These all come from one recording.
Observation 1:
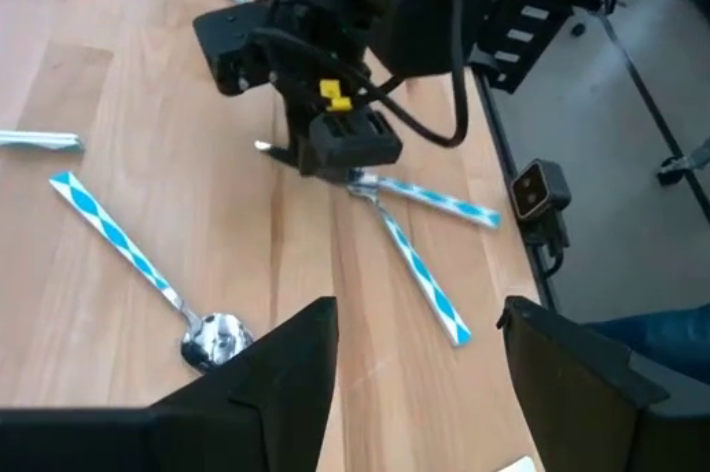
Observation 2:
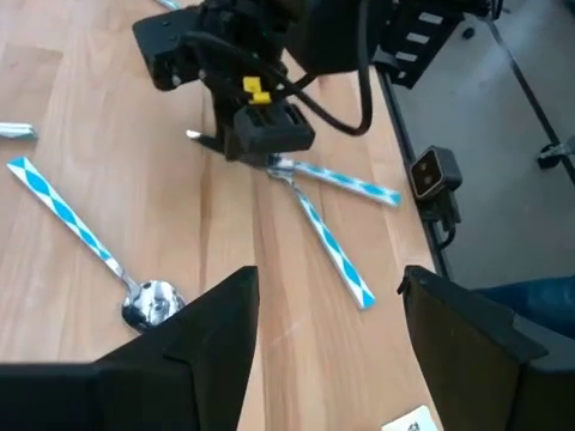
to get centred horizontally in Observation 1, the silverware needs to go right.
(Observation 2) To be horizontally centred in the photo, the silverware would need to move right.
